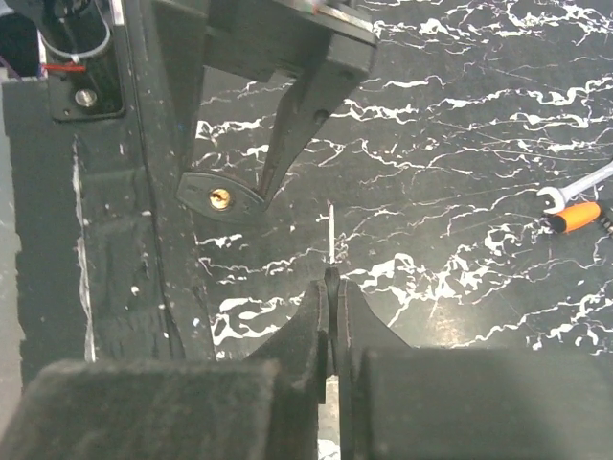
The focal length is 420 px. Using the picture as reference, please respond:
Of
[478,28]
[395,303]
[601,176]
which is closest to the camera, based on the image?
[395,303]

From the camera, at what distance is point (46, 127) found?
443 millimetres

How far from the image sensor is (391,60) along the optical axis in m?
0.531

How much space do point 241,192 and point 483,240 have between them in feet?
1.091

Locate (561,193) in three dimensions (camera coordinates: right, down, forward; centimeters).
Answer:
(31.6, -4.6, 48.7)

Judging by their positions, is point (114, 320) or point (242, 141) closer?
point (114, 320)

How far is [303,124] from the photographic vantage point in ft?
0.713

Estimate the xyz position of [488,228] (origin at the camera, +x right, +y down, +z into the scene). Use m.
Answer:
(0.211, -0.002, 0.464)

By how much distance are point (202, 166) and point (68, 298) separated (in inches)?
6.94

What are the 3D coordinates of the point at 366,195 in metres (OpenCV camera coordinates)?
(0.067, -0.039, 0.460)

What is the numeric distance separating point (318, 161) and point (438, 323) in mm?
218

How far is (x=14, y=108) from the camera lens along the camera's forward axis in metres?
0.447

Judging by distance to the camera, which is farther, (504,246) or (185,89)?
(504,246)

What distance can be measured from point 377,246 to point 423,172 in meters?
0.113

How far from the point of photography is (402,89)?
20.37 inches

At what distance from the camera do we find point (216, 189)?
0.737 ft

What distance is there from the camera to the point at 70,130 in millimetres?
446

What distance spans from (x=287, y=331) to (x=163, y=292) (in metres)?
0.329

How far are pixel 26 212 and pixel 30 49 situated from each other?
7.94 inches

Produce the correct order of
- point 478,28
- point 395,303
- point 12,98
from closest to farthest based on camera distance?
point 395,303 → point 12,98 → point 478,28

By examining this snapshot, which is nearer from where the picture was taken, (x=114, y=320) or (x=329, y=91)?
(x=329, y=91)

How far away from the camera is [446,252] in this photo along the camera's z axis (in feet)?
1.470

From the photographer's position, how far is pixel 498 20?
583mm
